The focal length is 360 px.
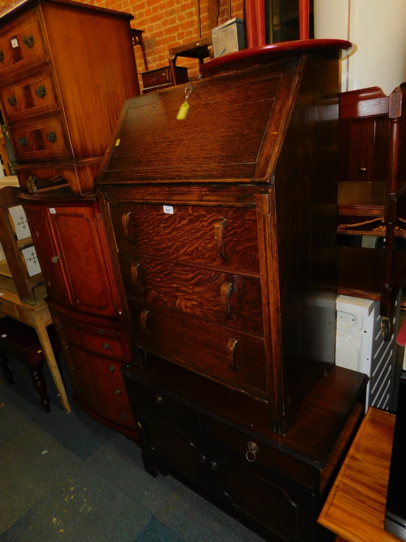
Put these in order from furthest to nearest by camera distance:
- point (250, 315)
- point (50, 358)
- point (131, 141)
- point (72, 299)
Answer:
1. point (50, 358)
2. point (72, 299)
3. point (131, 141)
4. point (250, 315)

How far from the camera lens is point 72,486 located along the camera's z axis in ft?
6.36

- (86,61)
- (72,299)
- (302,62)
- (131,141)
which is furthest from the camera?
(72,299)

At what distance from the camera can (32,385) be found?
2820mm

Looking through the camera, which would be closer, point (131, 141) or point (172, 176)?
point (172, 176)

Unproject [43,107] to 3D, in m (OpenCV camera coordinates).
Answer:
(-0.70, -0.72, 1.60)

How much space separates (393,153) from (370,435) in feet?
3.34

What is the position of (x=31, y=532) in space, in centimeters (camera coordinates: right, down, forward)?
(-82, 125, 173)

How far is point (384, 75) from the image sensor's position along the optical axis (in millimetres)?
1338

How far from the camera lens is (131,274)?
141cm

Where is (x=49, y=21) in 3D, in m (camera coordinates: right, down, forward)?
(-0.61, -0.99, 1.43)

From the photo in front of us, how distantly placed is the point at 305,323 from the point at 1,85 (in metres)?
1.77

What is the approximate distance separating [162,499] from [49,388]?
1.39 m

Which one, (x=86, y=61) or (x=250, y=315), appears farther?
(x=86, y=61)

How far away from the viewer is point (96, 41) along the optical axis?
64.1 inches

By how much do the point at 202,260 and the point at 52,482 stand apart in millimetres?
1673

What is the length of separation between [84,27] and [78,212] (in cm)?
80

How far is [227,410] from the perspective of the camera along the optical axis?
4.30ft

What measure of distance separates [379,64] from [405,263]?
2.40ft

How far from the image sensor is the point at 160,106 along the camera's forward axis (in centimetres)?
123

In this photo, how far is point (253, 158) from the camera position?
0.91 metres

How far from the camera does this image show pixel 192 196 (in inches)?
41.7

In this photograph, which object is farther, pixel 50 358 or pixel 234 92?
pixel 50 358
